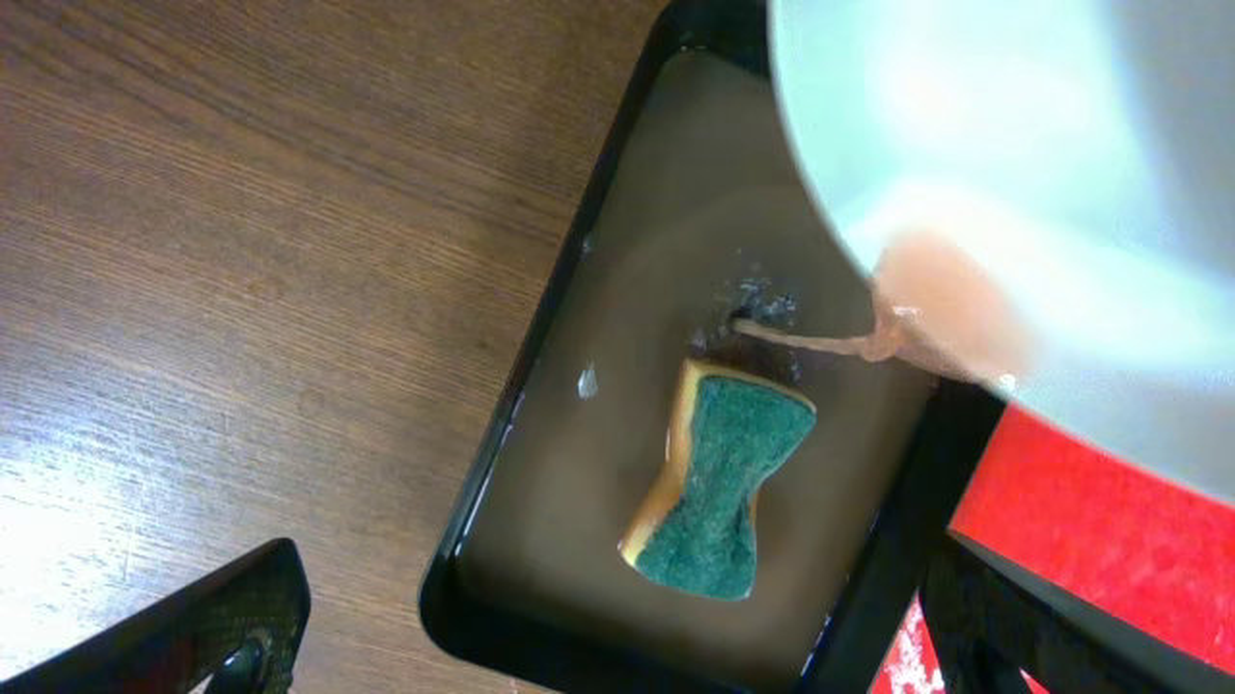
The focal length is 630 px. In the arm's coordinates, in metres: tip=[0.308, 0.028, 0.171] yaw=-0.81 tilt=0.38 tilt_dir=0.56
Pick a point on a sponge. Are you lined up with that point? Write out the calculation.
Sponge: at (740, 421)
Going straight down, the gripper lands at: (583, 392)
Error right in the picture ≈ 0.062 m
Error up in the picture ≈ -0.007 m
Picture right, in the arm's axes = (cos(yaw), sin(yaw)) = (cos(-0.81), sin(-0.81)) = (0.689, -0.724)
Picture up, in the arm's axes = (-sin(yaw), cos(yaw)) = (0.724, 0.689)
Move = error right * picture right + error up * picture up = 0.062 * (0.689, -0.724) + (-0.007) * (0.724, 0.689) = (0.038, -0.050) m
New position = tip + move = (0.308, 0.028) + (0.038, -0.050) = (0.346, -0.022) m
Length of the move = sqrt(0.038^2 + (-0.050)^2) = 0.063 m
Lined up (within 0.02 m)? 0.063 >= 0.02, so no
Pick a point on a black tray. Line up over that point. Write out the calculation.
Black tray: at (487, 635)
Going straight down, the gripper lands at: (583, 392)
Error right in the picture ≈ -0.039 m
Error up in the picture ≈ -0.100 m
Picture right, in the arm's axes = (cos(yaw), sin(yaw)) = (cos(-0.81), sin(-0.81)) = (0.689, -0.724)
Picture up, in the arm's axes = (-sin(yaw), cos(yaw)) = (0.724, 0.689)
Move = error right * picture right + error up * picture up = -0.039 * (0.689, -0.724) + (-0.100) * (0.724, 0.689) = (-0.099, -0.041) m
New position = tip + move = (0.308, 0.028) + (-0.099, -0.041) = (0.209, -0.013) m
Length of the move = sqrt((-0.099)^2 + (-0.041)^2) = 0.107 m
Lined up before moving (within 0.02 m)? 0.107 >= 0.02, so no
